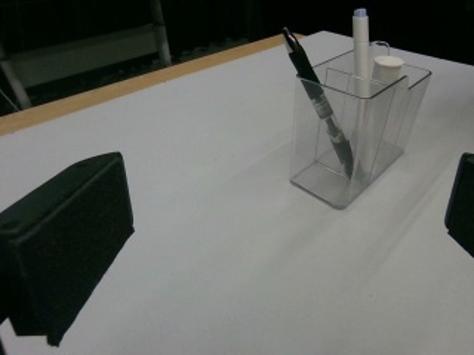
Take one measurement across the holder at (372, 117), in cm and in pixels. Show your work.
Real size ≈ 10.8 cm
Edges: (322, 200), (363, 78)
Size in the image = sqrt((363 - 322)^2 + (200 - 78)^2) = 129 px
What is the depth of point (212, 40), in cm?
270.1
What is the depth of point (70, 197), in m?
0.06
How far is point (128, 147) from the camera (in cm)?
34.6
